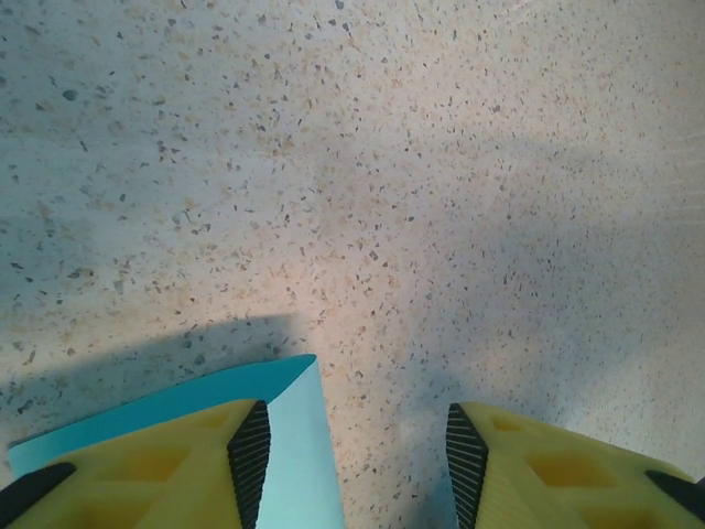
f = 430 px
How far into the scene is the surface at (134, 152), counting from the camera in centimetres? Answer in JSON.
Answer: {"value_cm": 13.3}
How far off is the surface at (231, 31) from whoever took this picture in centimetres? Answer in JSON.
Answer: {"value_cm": 15.1}
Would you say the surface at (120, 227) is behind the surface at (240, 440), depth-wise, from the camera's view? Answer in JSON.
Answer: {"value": true}
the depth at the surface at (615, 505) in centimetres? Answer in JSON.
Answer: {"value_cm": 5.6}
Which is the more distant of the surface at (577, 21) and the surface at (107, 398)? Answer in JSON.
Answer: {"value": "surface at (577, 21)"}
